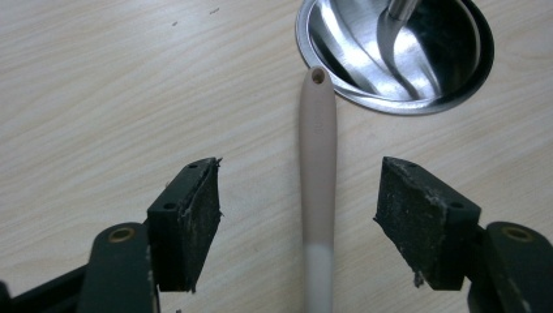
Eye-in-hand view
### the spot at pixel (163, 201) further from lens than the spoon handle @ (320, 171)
No

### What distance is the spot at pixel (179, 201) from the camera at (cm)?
7.2 cm

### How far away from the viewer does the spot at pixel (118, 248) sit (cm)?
6.2 cm

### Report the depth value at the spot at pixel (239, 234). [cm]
16.6 cm

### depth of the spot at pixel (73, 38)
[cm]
22.5 cm

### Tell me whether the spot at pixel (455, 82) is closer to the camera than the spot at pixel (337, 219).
No

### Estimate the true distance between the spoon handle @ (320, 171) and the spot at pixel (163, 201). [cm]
11.3 cm

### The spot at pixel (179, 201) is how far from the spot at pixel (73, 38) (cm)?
23.1 cm

